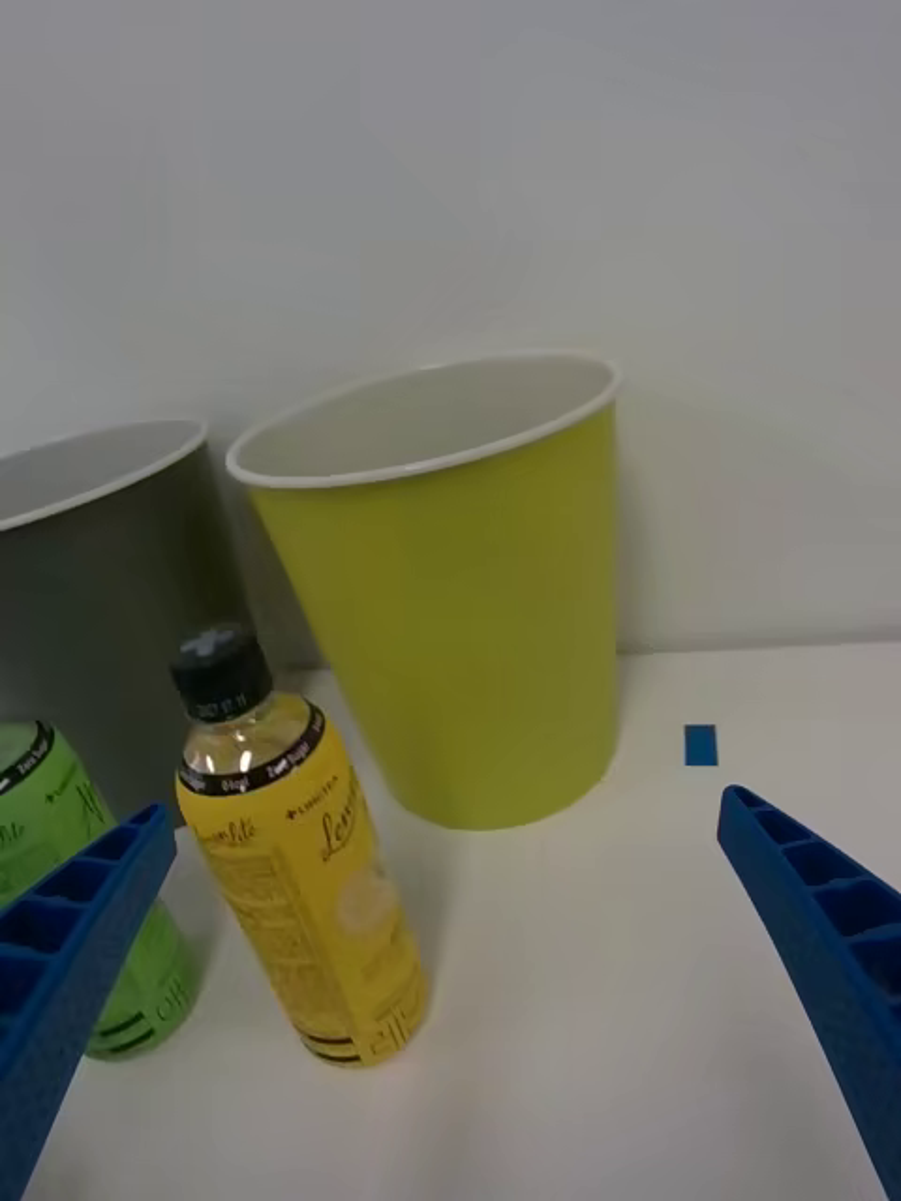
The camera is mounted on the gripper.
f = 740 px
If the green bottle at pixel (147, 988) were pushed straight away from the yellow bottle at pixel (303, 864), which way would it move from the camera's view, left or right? Left.
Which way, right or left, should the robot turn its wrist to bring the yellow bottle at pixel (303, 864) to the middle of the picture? Left.
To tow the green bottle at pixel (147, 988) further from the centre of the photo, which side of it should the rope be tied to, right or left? Left.
